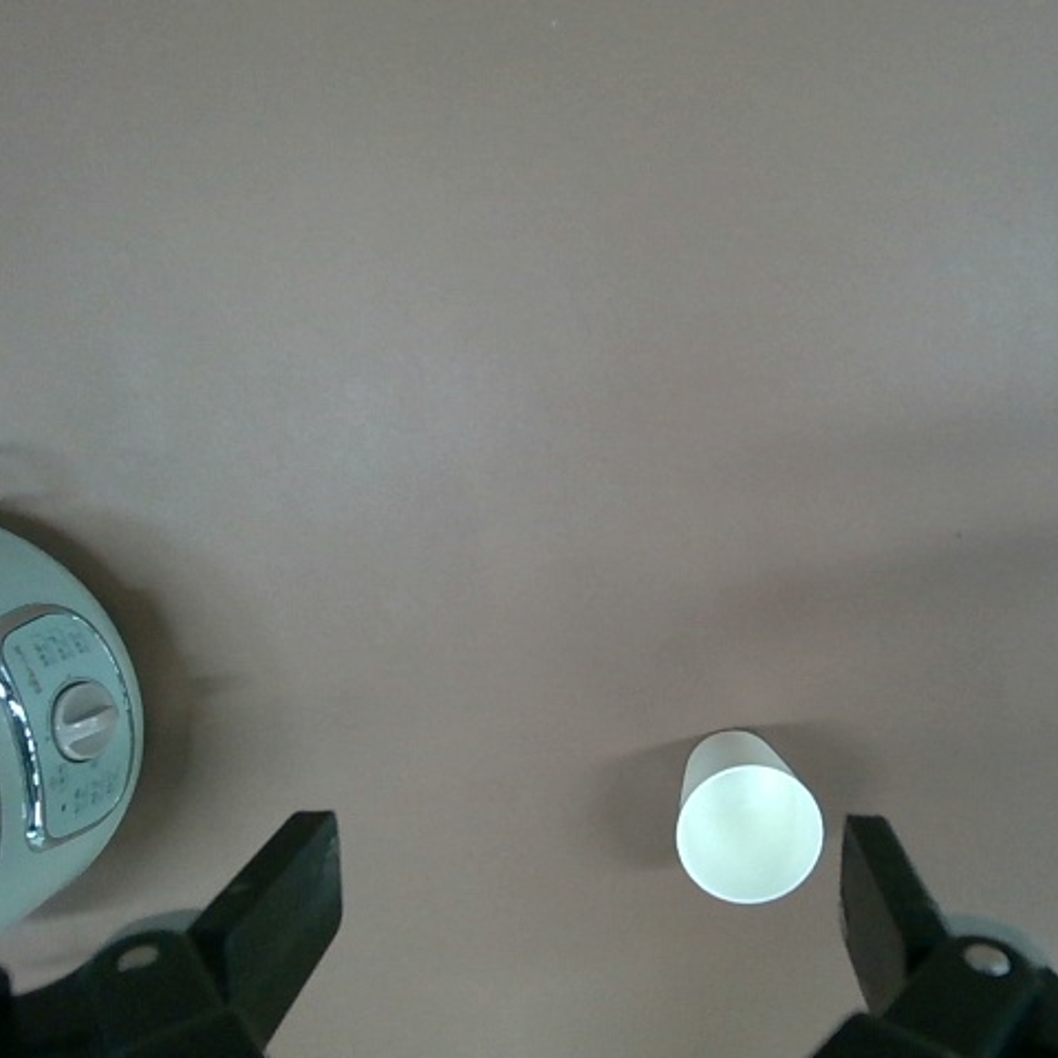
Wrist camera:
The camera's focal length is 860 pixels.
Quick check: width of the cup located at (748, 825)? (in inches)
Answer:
I'd estimate 2.8 inches.
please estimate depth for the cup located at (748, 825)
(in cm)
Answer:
Roughly 43.7 centimetres.
